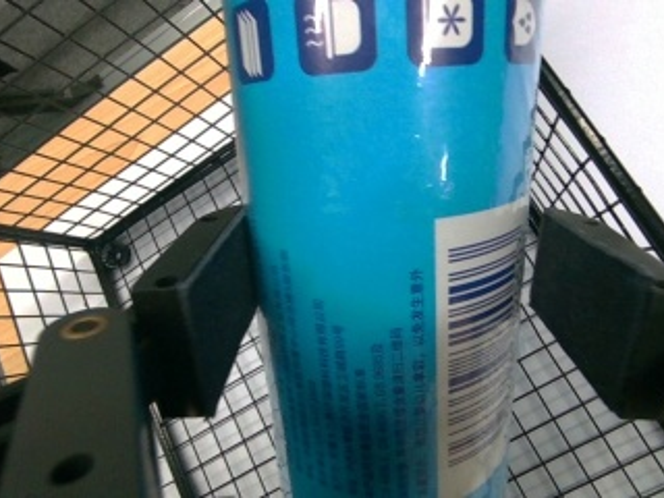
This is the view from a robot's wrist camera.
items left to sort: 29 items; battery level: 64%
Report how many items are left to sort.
There are 29 items left to sort.
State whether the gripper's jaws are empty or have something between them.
The jaws have a blue cylindrical package between them.
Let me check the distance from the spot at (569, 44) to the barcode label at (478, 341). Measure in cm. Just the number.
17.1
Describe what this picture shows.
A gripper with dark jaws is positioned around a shiny blue cylindrical package with printed icons, small text and a barcode, over a black wire mesh basket.
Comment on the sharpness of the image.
The image is a little soft, so the smallest printed text is hard to read.
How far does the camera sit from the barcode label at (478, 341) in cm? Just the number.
7.6
